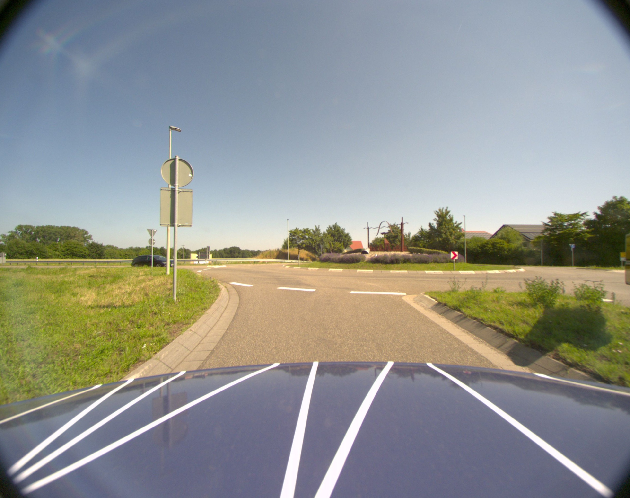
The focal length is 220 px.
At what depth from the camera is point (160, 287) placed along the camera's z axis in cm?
869

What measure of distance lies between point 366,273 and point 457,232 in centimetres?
3794

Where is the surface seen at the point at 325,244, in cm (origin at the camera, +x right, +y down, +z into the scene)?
(222, -151, 5150)

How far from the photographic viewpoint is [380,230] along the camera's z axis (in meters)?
24.5

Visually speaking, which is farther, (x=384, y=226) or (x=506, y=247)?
(x=506, y=247)

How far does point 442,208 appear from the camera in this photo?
145ft

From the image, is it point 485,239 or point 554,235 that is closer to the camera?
point 554,235

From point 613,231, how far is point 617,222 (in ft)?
5.24

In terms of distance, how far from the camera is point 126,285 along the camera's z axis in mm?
10424

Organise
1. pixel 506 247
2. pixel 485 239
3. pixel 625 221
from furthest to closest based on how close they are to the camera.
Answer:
1. pixel 485 239
2. pixel 506 247
3. pixel 625 221

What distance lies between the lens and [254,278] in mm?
12908

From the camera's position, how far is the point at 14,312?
20.5 feet

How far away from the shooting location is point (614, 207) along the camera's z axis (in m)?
29.0

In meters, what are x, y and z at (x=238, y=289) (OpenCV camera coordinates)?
(-3.33, 1.61, 9.45)

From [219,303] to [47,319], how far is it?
3.68m

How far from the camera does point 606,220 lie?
2895 cm

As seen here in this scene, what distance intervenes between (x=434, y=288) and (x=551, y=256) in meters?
39.1

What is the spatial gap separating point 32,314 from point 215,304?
4.33 m

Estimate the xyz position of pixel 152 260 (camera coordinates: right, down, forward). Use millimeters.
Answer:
(-13634, 718, 18423)

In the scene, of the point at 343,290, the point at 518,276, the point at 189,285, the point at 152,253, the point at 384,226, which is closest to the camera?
the point at 343,290

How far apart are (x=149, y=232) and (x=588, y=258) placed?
2079 inches

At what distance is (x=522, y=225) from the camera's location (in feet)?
155

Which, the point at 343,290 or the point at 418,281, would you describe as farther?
the point at 418,281
